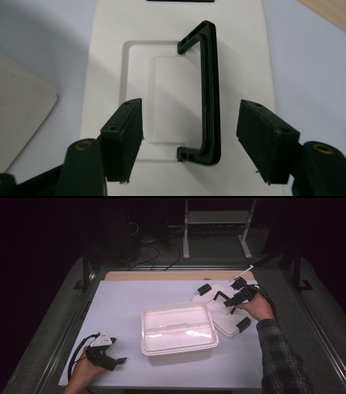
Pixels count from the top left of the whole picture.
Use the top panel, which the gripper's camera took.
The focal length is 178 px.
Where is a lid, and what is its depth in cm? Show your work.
Pixel: (245, 61)
Edges: (85, 98), (273, 98)
Size in the image = 273 - 85 = 188 px
Real size ~ 17.5 cm
Distance = focal length * real size / size in the image = 178 * 17.5 / 188 = 16.6 cm
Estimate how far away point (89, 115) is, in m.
0.16
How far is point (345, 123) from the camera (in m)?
0.18
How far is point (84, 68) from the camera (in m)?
0.19
